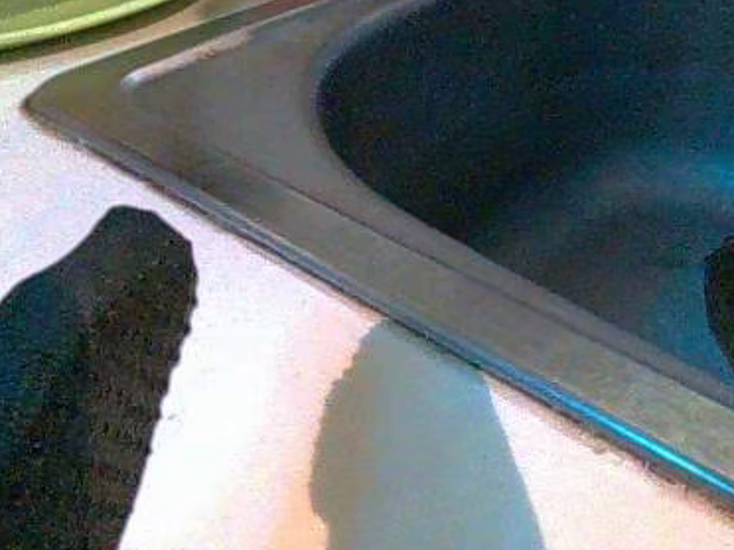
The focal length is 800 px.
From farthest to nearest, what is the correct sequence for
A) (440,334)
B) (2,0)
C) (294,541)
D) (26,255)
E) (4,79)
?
(2,0) > (4,79) > (26,255) > (440,334) > (294,541)

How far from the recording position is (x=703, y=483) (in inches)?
5.01

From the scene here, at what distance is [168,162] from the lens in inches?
8.48

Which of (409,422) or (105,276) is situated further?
(409,422)

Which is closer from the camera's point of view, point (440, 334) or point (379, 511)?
point (379, 511)

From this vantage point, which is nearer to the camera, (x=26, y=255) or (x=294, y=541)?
(x=294, y=541)

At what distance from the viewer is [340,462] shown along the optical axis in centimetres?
13.9

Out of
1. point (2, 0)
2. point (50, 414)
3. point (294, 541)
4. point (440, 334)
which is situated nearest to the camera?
point (50, 414)

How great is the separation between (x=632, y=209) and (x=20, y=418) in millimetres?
455

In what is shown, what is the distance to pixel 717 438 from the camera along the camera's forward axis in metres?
0.133

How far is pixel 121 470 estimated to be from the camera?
82 millimetres

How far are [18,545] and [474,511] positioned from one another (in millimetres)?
81

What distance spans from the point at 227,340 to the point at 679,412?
3.43 inches

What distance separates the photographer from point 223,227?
19.3cm

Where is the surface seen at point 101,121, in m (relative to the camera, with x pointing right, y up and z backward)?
(-0.079, 0.046, -0.234)

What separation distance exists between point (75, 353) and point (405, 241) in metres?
0.118

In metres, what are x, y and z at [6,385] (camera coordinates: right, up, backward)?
(-0.029, -0.009, -0.067)

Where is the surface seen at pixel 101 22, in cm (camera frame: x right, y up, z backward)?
(-9.3, 8.9, -27.2)

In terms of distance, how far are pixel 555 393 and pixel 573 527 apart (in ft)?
0.085

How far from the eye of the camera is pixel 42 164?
0.221m

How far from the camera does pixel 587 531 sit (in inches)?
4.93

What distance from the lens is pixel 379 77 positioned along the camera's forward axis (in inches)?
12.16

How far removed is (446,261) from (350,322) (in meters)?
0.028
